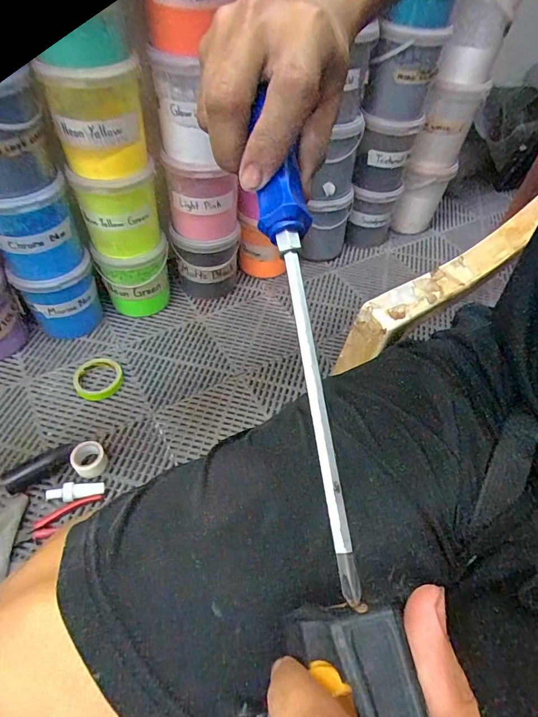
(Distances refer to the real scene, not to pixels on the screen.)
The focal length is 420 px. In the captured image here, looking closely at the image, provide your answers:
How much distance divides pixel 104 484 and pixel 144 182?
551mm

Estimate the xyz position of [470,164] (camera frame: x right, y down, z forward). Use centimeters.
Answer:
(63.4, -61.1, 132.8)

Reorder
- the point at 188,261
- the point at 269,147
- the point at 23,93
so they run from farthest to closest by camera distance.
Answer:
the point at 188,261 > the point at 23,93 > the point at 269,147

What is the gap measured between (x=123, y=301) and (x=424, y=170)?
82.9cm

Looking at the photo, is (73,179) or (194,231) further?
(194,231)

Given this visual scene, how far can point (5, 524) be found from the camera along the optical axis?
68.1 cm

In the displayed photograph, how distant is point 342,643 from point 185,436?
2.301ft

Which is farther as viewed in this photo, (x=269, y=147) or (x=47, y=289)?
(x=47, y=289)

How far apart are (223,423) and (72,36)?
720 millimetres

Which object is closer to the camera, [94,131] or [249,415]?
[94,131]

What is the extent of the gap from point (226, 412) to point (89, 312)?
1.256 ft

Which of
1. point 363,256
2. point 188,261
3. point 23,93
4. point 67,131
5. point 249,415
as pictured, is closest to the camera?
point 23,93

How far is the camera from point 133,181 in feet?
2.517

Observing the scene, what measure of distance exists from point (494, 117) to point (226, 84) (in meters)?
1.401

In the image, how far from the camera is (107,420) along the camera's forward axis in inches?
32.45

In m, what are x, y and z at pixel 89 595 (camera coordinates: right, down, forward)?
(-0.075, 0.099, 0.176)

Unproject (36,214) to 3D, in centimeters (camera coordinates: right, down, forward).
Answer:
(-41.4, -25.7, 75.2)

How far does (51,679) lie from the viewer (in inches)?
6.41

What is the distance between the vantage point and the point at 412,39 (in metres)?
0.858

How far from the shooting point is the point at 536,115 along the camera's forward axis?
1.269 meters

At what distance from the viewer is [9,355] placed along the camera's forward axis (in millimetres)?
908

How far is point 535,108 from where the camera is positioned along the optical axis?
1260 mm

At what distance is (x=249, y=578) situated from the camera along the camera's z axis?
0.194 metres
